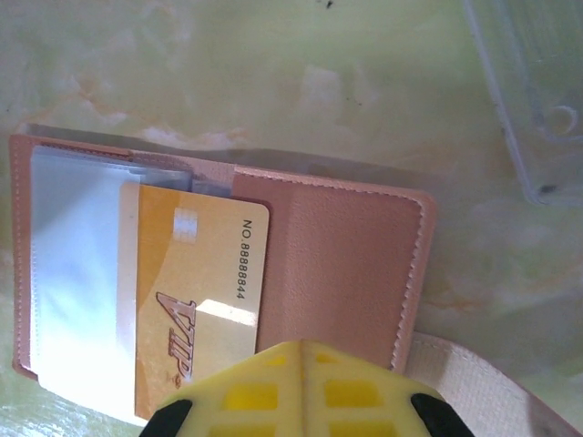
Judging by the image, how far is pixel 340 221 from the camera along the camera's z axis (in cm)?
10.4

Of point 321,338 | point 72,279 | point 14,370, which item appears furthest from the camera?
point 14,370

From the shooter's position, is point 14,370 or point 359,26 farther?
point 14,370

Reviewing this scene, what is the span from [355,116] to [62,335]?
139mm

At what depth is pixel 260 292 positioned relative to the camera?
111 mm

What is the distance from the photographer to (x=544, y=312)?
9.4 cm

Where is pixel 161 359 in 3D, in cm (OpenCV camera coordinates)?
(-4.7, 4.9, 12.4)

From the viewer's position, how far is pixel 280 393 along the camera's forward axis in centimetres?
6.7

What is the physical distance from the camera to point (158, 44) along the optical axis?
12.1 centimetres

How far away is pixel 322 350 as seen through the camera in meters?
0.084

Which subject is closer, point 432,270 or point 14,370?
point 432,270

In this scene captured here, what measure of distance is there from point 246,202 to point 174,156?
0.035 metres

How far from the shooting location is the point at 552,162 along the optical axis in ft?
0.294

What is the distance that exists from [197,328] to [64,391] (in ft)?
0.246

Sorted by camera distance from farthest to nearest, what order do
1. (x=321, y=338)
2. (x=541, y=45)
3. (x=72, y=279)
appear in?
(x=72, y=279) > (x=321, y=338) > (x=541, y=45)

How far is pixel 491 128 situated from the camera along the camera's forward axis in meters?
0.093

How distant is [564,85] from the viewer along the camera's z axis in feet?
0.284

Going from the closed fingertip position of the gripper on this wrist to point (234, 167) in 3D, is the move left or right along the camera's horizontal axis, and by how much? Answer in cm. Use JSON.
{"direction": "left", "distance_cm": 2.1}

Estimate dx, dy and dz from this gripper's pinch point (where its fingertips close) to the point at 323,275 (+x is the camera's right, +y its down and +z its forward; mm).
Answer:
(7, -20, 14)

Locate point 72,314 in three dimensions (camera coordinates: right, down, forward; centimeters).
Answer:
(-8.6, 3.7, 13.6)

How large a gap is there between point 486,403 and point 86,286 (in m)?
0.139

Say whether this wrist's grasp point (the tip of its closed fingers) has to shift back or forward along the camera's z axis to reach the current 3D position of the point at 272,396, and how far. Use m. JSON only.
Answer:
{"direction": "back", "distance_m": 0.022}

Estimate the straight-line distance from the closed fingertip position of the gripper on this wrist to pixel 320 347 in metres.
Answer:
0.010

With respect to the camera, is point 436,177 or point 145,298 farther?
point 145,298

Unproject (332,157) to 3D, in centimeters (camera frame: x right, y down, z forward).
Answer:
(1.1, -1.9, 10.7)

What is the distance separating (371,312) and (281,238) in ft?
0.113
